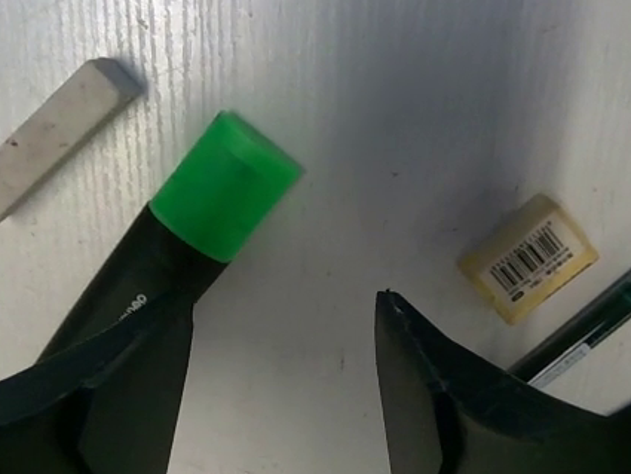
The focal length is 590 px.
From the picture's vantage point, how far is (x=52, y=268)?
16.9cm

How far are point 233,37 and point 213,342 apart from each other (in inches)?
3.52

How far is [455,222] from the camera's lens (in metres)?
0.172

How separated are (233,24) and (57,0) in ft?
0.149

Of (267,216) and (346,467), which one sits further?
(346,467)

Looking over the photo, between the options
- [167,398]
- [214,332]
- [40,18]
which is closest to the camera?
[167,398]

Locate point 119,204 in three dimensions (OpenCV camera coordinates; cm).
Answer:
(-5.6, -0.9, 16.4)

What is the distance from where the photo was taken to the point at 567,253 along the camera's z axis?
0.537 feet

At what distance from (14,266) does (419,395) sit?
0.432ft

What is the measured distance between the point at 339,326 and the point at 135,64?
95 mm

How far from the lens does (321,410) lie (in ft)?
0.621

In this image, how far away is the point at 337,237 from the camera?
0.171 m

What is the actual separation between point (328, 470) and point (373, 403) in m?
0.029

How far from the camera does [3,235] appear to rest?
165 mm

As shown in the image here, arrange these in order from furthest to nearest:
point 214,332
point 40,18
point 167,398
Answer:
1. point 214,332
2. point 40,18
3. point 167,398

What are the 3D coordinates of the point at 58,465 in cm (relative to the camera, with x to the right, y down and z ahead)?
(-3.2, 2.8, 7.1)

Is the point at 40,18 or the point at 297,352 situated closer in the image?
the point at 40,18

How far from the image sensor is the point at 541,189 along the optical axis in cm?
17.1

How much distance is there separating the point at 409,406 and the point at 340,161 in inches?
3.30

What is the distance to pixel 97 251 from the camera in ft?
0.551

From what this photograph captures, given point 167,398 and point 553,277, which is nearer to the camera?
point 167,398

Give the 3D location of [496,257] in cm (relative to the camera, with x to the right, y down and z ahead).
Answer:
(5.1, 0.6, 16.5)

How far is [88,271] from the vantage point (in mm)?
170
